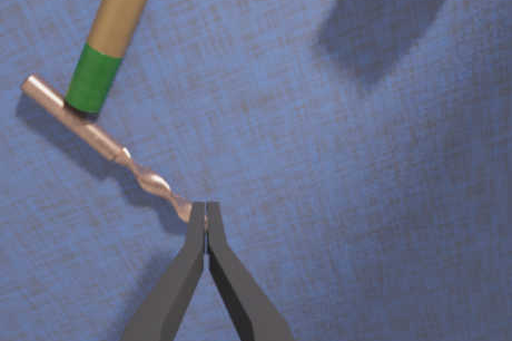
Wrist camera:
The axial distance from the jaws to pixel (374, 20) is 1 inch.
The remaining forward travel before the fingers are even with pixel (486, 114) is 1 inch.
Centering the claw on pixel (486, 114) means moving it 5 inches right and 1 inch up.
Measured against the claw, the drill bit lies left.
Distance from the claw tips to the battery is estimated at 3 inches.
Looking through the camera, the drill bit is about 6 inches away.
